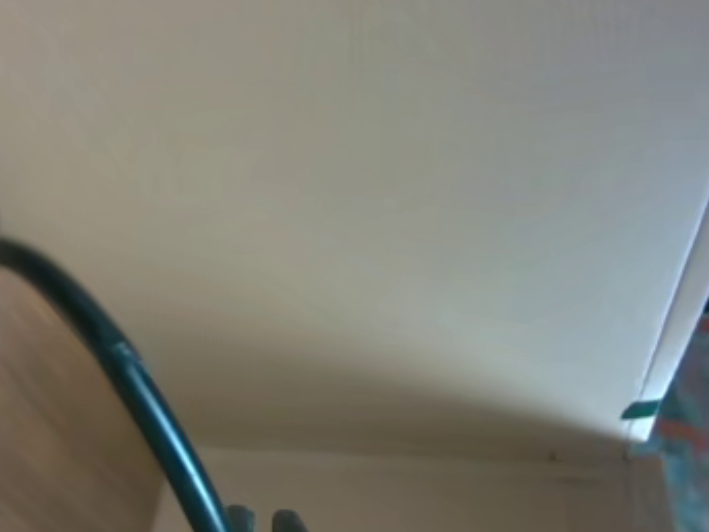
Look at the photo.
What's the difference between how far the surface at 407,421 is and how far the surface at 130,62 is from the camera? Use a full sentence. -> The distance from the camera to the surface at 407,421 exceeds that to the surface at 130,62 by 46.5 cm.
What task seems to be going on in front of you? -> It isn't clear; your camera is just close to a large pale surface, with no obvious task under way.
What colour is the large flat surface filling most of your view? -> Pale off-white or beige
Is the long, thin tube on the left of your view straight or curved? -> Curved
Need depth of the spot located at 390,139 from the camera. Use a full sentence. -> The z-distance from the camera to the spot located at 390,139 is 61.2 cm.
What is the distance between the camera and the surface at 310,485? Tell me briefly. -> The depth of the surface at 310,485 is 108.7 cm.
